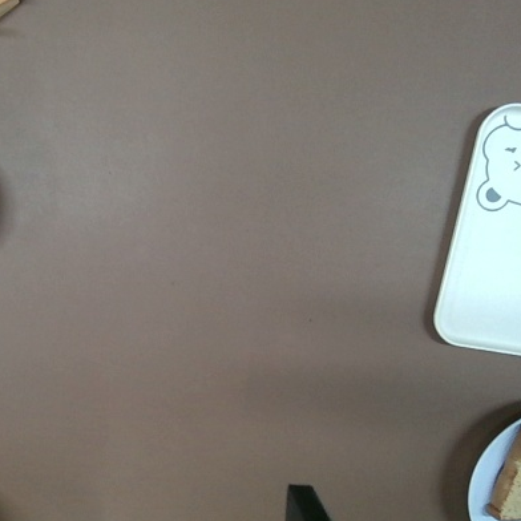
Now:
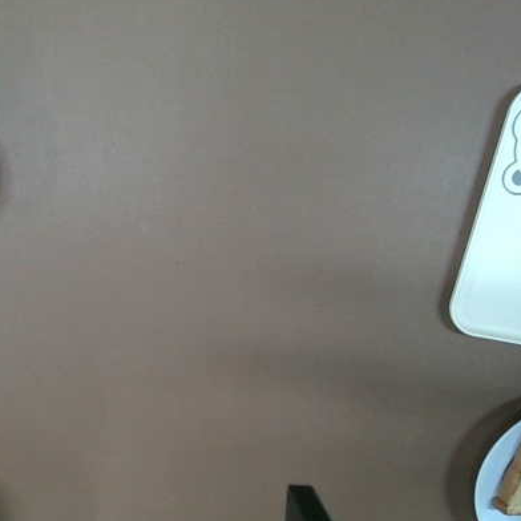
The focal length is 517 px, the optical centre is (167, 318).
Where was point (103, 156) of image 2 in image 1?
[100, 184]
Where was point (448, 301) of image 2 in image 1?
[432, 312]
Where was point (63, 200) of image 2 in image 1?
[63, 226]
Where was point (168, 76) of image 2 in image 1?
[159, 110]
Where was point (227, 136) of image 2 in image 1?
[216, 163]
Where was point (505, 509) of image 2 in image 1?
[499, 515]
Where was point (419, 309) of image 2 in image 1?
[404, 321]
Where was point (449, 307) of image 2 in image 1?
[433, 319]
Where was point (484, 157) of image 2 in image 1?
[458, 176]
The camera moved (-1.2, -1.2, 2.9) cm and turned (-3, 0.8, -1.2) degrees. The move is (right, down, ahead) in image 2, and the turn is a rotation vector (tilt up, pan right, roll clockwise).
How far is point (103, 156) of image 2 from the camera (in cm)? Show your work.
Match in image 1: (100, 184)
Lens distortion: small
Without the rotation = (100, 184) rotated by (3, -0.8, 1.2) degrees = (95, 153)
Parallax in x = 95 - 103 = -8 px, too small to triangulate
Estimated depth ≈ 56.0 cm
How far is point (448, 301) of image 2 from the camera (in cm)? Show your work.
Match in image 1: (432, 312)
Lens distortion: small
Without the rotation = (432, 312) rotated by (3, -0.8, 1.2) degrees = (424, 290)
Parallax in x = 424 - 448 = -24 px
Pixels from centre = 424 - 167 = 257 px
Depth = (focal length · move right - pixels from centre · move ahead) / parallax = (517 · (-1.2) - 257 · 2.9) / (-24) = (-620.4 - 745.3) / (-24) = -1365.7 / (-24) = 56.9 cm
